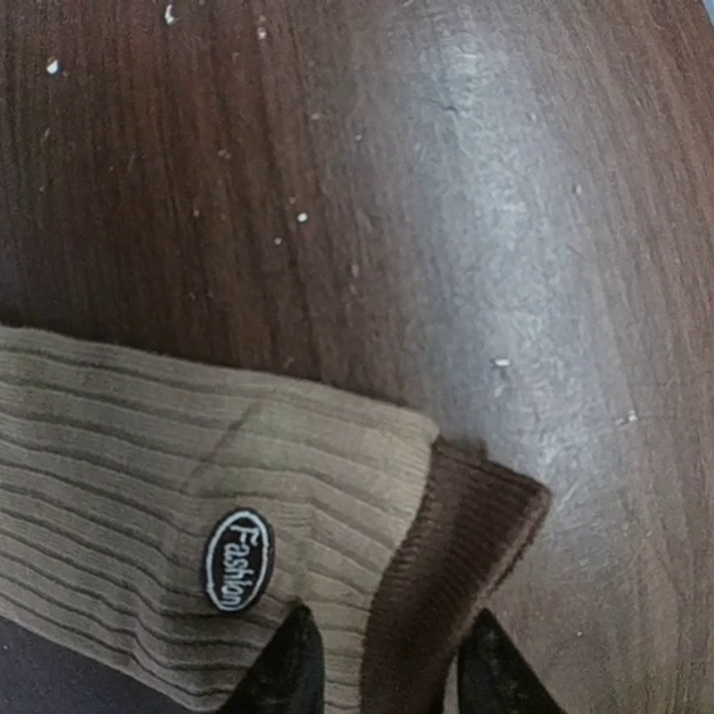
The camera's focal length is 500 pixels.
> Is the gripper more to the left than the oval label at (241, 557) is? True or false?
False
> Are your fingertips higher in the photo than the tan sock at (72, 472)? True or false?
False
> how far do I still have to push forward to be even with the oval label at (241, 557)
About 0.3 inches
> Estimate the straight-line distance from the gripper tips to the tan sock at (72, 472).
About 3.0 inches
